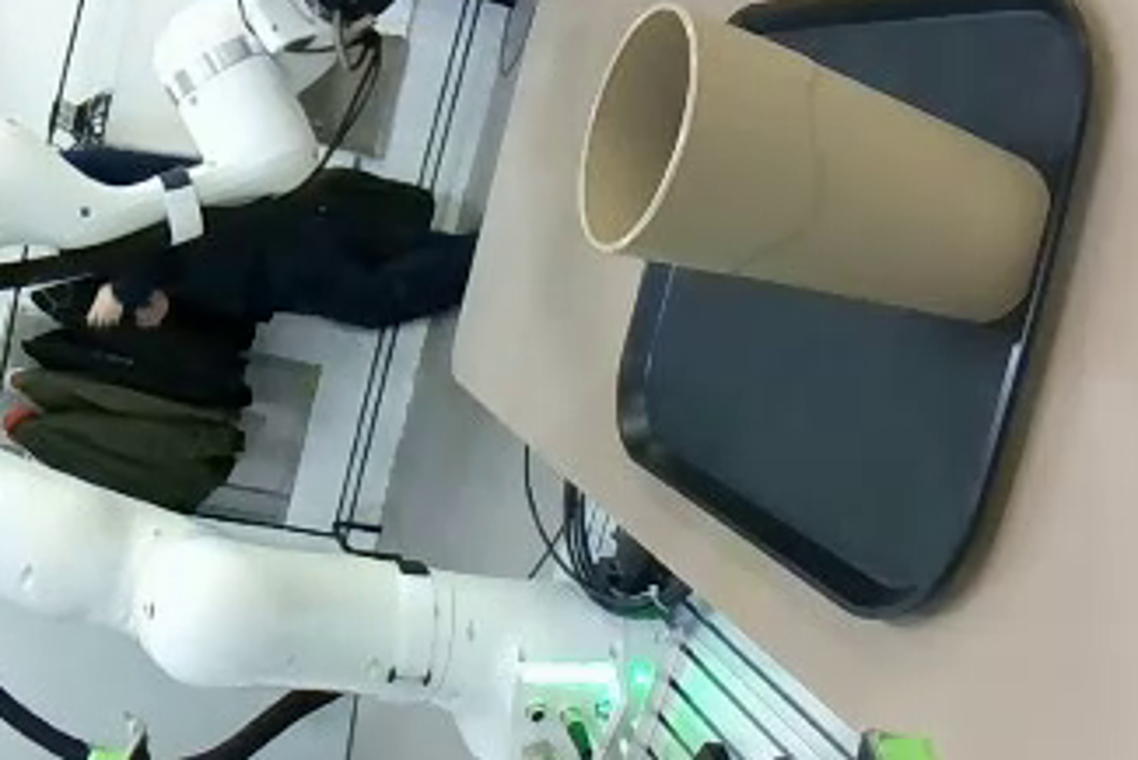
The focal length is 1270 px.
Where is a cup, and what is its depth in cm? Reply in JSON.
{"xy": [737, 155], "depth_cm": 38.1}
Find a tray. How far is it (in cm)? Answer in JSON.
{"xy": [831, 425], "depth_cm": 55.3}
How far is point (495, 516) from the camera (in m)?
3.558
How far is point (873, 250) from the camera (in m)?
0.416
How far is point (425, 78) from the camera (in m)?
4.279
